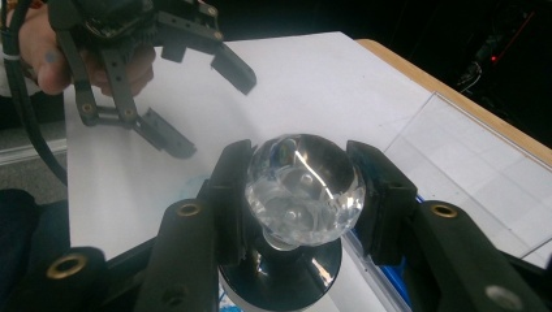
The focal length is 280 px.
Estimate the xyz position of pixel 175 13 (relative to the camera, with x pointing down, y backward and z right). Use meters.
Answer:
(-0.109, -0.215, -0.077)

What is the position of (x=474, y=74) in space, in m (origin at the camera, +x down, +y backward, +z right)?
(-0.469, -1.624, 1.151)

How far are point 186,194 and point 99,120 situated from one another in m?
0.10

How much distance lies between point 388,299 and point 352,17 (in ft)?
4.70

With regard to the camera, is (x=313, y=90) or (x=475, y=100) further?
(x=475, y=100)

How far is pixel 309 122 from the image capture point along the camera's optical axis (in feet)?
1.15

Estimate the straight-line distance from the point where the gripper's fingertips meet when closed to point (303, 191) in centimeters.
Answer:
3.0

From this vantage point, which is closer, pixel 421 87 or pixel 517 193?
pixel 517 193

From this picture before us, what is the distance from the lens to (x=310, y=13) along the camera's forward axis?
1.32 metres

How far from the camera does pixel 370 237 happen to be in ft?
0.27

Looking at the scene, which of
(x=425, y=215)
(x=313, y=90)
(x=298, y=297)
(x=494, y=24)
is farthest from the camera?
(x=494, y=24)

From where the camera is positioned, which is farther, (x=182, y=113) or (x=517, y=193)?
(x=182, y=113)

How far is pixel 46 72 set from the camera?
0.17 m

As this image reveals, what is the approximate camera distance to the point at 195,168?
0.27 meters

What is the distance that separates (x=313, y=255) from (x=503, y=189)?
213 millimetres

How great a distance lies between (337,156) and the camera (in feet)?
0.29

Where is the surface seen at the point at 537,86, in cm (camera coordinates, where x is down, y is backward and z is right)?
(-35.8, -145.1, 134.9)

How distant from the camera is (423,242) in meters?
0.06

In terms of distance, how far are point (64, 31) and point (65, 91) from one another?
199 mm

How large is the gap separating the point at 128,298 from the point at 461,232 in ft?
0.24

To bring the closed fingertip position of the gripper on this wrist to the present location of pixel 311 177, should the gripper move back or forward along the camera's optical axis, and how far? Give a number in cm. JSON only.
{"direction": "back", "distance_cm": 2.8}

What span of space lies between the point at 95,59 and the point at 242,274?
177mm

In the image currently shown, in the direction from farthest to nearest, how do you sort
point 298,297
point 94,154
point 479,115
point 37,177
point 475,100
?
point 475,100 → point 37,177 → point 479,115 → point 94,154 → point 298,297

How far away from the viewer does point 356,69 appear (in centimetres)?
47.4

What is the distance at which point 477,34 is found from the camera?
1511 mm

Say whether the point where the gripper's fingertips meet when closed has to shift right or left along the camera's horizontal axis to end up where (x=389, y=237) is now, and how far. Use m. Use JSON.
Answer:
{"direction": "right", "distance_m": 0.023}

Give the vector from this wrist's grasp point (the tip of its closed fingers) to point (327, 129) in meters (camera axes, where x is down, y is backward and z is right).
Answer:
(-0.039, -0.234, 0.054)
